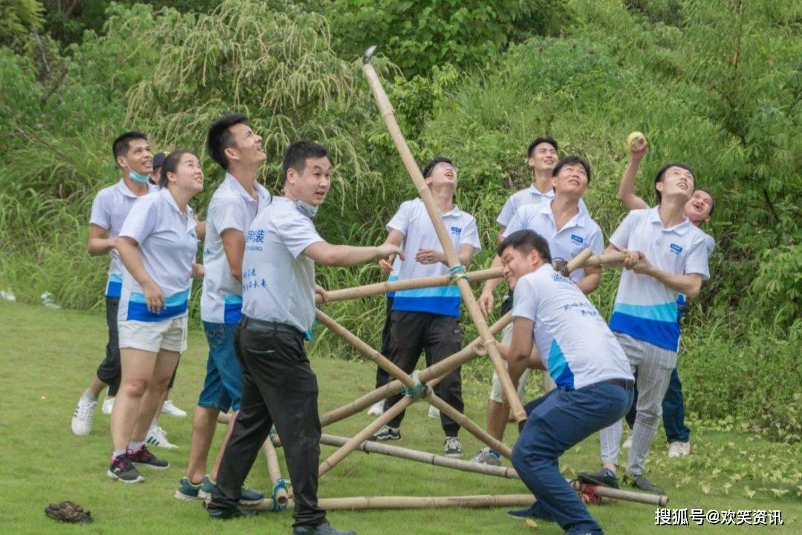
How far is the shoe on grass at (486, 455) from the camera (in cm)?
780.1
